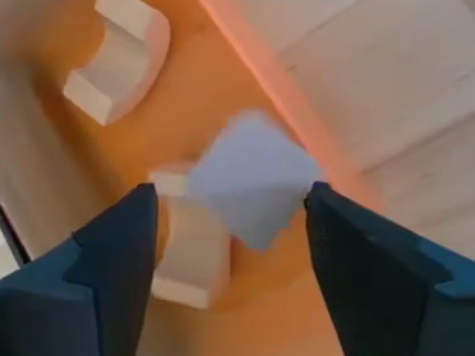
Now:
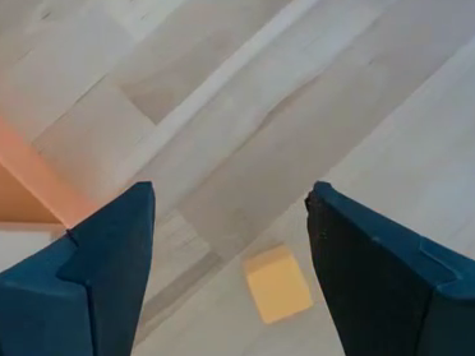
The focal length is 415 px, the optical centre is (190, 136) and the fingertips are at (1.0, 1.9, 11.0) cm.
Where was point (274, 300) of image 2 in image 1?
out of view
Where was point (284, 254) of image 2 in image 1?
out of view
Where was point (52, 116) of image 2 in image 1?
[319, 13]
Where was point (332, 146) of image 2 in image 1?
out of view
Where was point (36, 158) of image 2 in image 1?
[286, 76]
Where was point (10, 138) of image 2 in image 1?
[255, 38]
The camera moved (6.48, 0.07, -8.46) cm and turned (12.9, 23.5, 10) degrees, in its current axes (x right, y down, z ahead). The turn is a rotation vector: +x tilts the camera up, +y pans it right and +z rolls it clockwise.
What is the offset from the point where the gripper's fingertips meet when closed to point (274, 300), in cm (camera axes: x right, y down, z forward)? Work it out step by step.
In image 1: out of view, so can't triangulate
Depth: about 23.1 cm
Right of the camera = (x - centre x) * depth / focal length = (274 - 190) * 23.1 / 415 = 4.7 cm
Down from the camera = (y - centre y) * depth / focal length = (300 - 136) * 23.1 / 415 = 9.1 cm
From the fingertips = (right, down, depth) - fingertips = (4.7, 9.1, 23.1) - (1.0, 1.9, 11.0) = (3.7, 7.2, 12.1) cm
Would closing now pinch that exact spot? no
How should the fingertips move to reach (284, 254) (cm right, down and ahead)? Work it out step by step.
In image 1: out of view, so can't triangulate
Depth: about 24.0 cm
Right of the camera = (x - centre x) * depth / focal length = (284 - 190) * 24.0 / 415 = 5.4 cm
Down from the camera = (y - centre y) * depth / focal length = (254 - 136) * 24.0 / 415 = 6.8 cm
From the fingertips = (right, down, depth) - fingertips = (5.4, 6.8, 24.0) - (1.0, 1.9, 11.0) = (4.4, 4.9, 13.0) cm
Would closing now pinch that exact spot? no
